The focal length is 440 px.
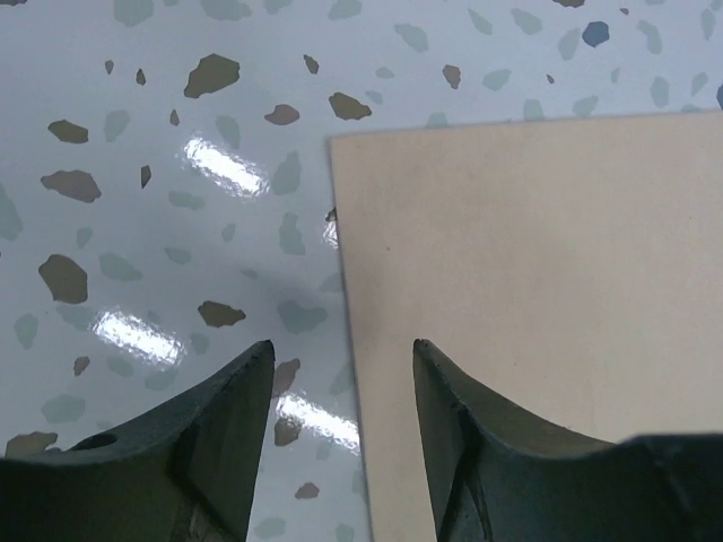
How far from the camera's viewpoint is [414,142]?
203 millimetres

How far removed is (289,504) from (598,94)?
0.253 meters

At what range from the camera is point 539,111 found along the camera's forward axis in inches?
8.48

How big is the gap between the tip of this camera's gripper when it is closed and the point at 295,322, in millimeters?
56

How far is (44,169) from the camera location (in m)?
0.171

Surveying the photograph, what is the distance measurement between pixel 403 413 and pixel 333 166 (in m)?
0.122

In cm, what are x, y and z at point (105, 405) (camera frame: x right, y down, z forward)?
(-11.1, 5.5, 18.3)

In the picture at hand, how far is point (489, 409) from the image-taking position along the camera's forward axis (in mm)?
87

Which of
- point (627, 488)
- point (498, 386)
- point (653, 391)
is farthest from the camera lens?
point (653, 391)

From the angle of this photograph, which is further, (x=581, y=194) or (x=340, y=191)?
(x=581, y=194)

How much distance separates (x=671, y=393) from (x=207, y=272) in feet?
0.850

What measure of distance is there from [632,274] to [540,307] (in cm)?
5.8

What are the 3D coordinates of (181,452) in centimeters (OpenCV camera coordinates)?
(-3.0, 2.8, 7.0)

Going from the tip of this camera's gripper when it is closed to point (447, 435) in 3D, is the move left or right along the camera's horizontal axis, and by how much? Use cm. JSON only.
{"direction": "right", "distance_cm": 2.5}

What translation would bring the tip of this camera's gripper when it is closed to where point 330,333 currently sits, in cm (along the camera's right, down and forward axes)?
(-0.9, 0.3, 5.4)

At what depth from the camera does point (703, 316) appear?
249mm

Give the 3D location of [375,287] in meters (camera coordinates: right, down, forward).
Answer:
(0.003, 0.006, 0.205)

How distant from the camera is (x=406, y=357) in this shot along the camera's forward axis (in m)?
0.211

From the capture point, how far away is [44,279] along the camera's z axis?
0.174 meters

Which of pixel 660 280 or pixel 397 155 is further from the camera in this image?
pixel 660 280

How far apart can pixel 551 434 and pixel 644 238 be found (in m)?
0.207

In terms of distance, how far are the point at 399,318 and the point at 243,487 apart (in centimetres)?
11.7

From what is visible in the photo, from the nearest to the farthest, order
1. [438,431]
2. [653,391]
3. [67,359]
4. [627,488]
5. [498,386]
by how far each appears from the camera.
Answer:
[627,488]
[438,431]
[67,359]
[498,386]
[653,391]

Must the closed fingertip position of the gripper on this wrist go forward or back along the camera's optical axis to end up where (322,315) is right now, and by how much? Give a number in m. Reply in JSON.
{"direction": "forward", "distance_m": 0.052}

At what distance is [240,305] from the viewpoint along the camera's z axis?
19.2 centimetres

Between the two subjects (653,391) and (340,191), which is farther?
(653,391)

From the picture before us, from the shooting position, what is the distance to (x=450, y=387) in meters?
0.099
